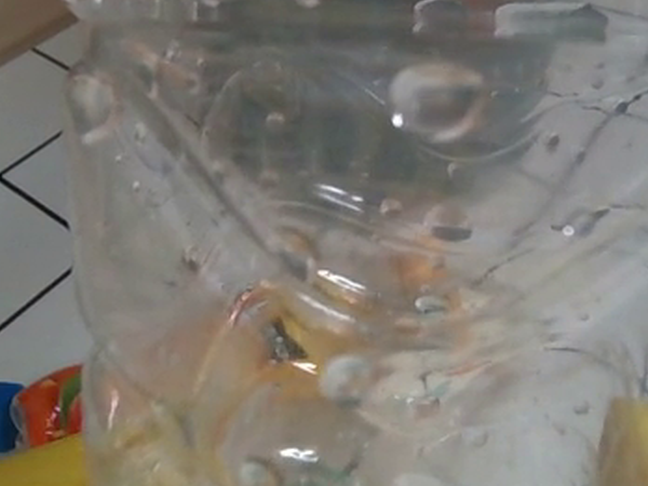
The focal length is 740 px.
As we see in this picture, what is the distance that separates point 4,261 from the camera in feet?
1.462

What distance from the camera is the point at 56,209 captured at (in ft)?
1.542

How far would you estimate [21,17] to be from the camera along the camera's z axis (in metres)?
0.604

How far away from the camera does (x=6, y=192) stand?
481mm

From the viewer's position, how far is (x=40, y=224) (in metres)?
0.463

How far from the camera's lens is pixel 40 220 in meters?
0.464

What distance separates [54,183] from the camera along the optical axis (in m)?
0.484

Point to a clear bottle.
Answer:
[481,194]
